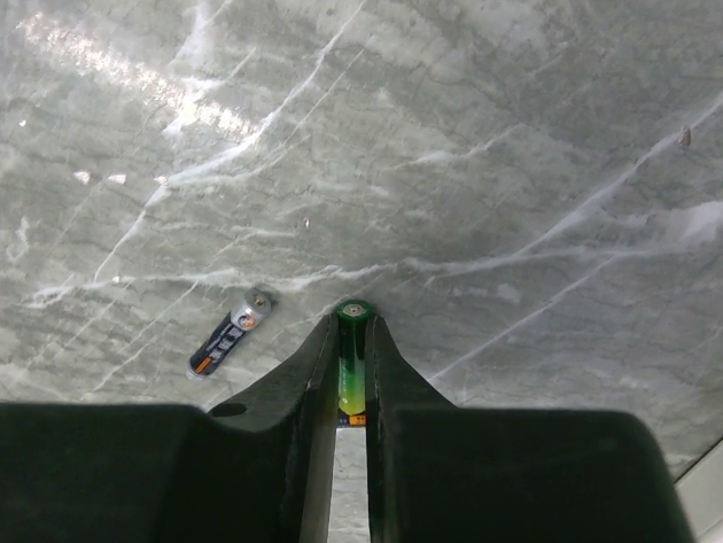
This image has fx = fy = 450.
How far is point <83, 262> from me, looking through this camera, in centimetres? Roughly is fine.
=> 15 cm
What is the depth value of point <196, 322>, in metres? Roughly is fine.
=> 0.16 m
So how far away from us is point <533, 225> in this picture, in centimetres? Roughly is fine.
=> 13 cm
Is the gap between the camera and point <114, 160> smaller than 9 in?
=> yep
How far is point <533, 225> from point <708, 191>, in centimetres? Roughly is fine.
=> 5 cm
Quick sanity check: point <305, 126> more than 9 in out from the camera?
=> nope
